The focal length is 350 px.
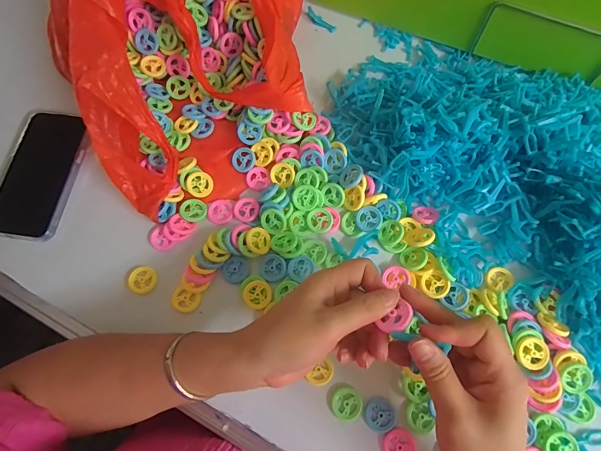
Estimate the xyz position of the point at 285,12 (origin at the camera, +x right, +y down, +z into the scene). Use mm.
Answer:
(-17, -260, 425)

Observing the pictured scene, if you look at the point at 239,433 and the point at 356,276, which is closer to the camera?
the point at 356,276

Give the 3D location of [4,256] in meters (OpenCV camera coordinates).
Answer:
(-0.331, 0.034, 0.404)

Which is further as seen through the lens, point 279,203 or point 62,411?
point 279,203

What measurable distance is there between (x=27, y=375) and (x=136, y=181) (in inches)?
7.97

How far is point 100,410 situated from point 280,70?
354mm

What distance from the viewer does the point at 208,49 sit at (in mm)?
440

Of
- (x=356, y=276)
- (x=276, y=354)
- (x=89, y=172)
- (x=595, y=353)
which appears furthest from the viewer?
(x=89, y=172)

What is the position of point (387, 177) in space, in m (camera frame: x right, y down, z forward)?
(0.099, -0.054, 0.387)

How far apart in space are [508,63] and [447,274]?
30.0 centimetres

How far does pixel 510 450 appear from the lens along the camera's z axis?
0.715ft

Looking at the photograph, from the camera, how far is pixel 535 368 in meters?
0.316

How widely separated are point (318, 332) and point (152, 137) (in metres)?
0.277

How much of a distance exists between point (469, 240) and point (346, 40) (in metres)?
0.318

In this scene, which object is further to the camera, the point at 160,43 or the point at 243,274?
the point at 160,43

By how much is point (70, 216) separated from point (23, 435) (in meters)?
0.233

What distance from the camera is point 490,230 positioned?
0.375m

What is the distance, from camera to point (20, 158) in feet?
1.429

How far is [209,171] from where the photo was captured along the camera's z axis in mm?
427

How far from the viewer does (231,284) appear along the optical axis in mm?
381

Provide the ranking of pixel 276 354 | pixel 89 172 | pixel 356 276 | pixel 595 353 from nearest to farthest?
pixel 276 354
pixel 356 276
pixel 595 353
pixel 89 172

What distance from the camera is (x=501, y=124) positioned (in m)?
0.362

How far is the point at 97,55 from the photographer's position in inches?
14.01
